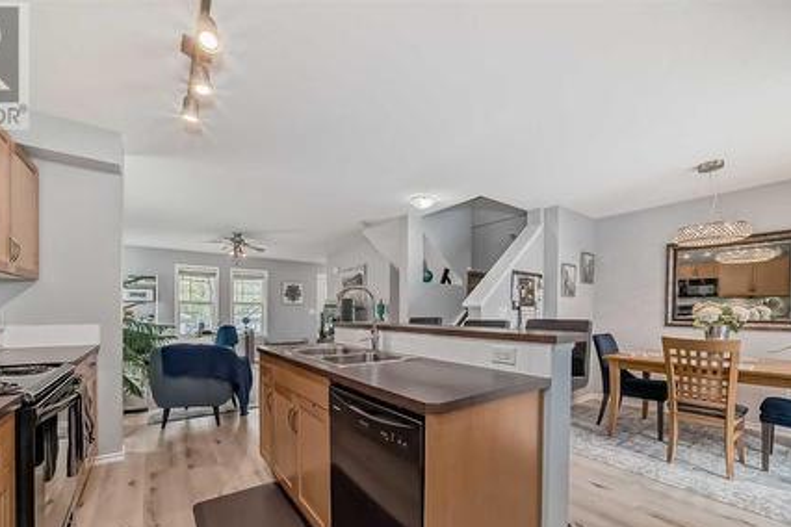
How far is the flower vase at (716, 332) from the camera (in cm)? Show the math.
Opposite edges: (704, 331), (732, 331)
Physical size ≈ 25.2 cm
Apparent size = 732 - 704 = 28 px
Focal length ≈ 370 px
Distance = focal length · physical size / apparent size = 370 · 25.2 / 28 = 333.0 cm
